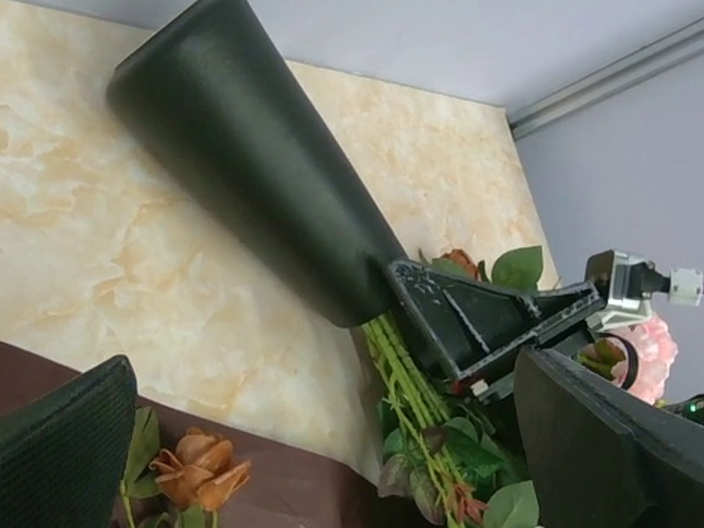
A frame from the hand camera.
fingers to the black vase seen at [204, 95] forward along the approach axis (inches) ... 8.3
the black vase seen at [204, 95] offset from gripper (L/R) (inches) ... left 2.7
